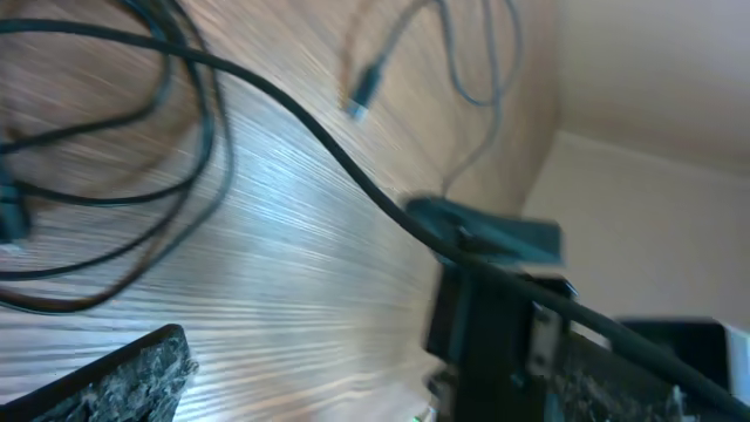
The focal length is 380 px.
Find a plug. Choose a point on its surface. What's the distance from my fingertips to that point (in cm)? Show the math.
Where the fingertips would meet: at (371, 346), depth: about 9.5 cm
Plug: at (363, 94), depth: about 28.4 cm
Ahead = object depth - fingertip depth = 28.4 - 9.5 = 18.9 cm
Right of the fingertips: about -0.8 cm
Down from the fingertips: about -12.2 cm
Distance = sqrt(ahead^2 + right^2 + down^2) = sqrt(18.9^2 + (-0.8)^2 + (-12.2)^2) = 22.5 cm
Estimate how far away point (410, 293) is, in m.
0.532
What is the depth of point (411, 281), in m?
0.518
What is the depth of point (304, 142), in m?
0.256
